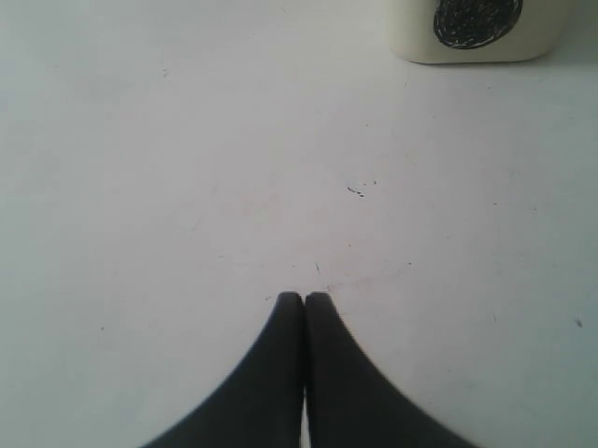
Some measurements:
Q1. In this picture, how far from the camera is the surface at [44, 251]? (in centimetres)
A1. 31.0 cm.

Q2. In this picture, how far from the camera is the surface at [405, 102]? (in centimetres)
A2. 39.5 cm.

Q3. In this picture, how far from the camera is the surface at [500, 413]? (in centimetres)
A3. 21.3 cm.

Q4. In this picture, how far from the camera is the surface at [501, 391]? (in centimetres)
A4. 22.0 cm.

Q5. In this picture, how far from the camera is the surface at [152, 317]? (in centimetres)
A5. 26.6 cm.

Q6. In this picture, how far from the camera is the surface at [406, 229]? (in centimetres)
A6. 29.5 cm.

